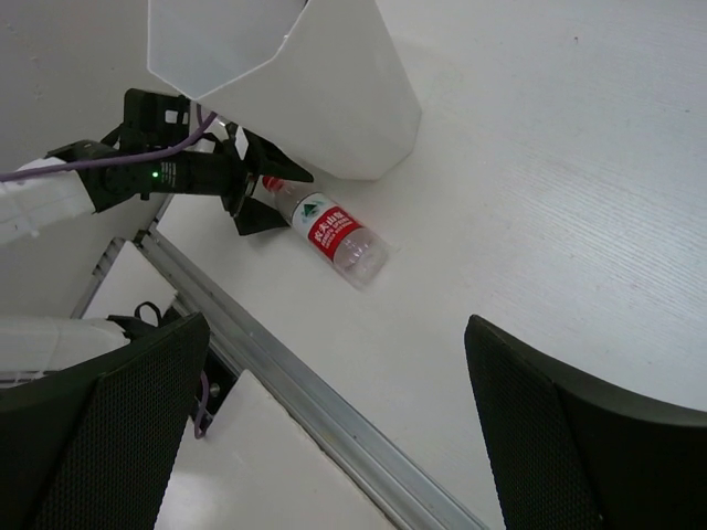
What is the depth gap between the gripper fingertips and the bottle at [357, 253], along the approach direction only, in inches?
About 11.4in

